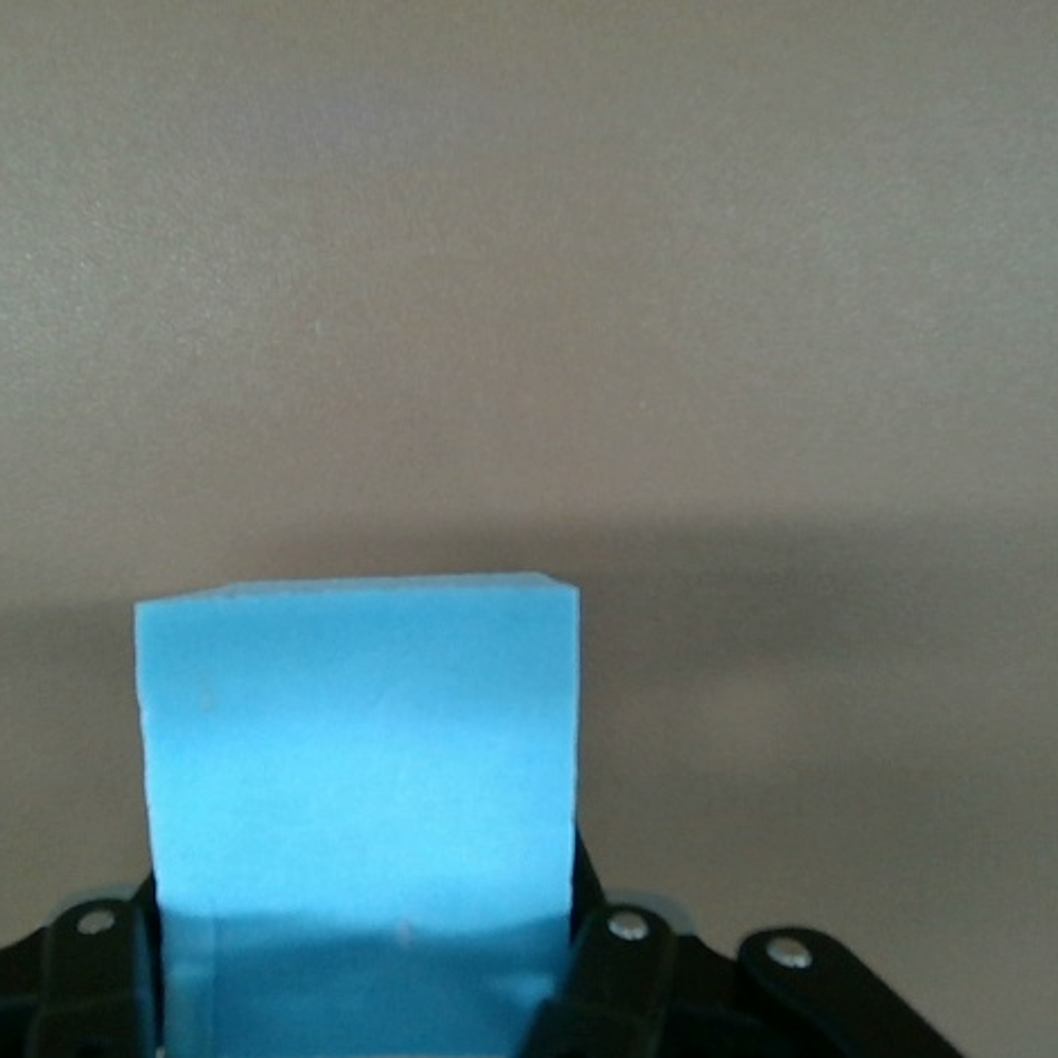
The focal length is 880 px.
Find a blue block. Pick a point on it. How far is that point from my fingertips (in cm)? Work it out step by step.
Where the fingertips would meet: at (392, 844), depth ≈ 16.4 cm
Blue block: at (362, 738), depth ≈ 10.6 cm
Ahead = object depth - fingertip depth = 10.6 - 16.4 = -5.8 cm
Right of the fingertips ≈ 0.0 cm
Down from the fingertips ≈ -3.4 cm
Straight-line distance = √(ahead² + right² + down²) = √((-5.8)² + 0.0² + (-3.4)²) = 6.7 cm
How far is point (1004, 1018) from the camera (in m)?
0.187
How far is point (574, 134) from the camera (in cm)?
16.2
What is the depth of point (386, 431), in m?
0.166
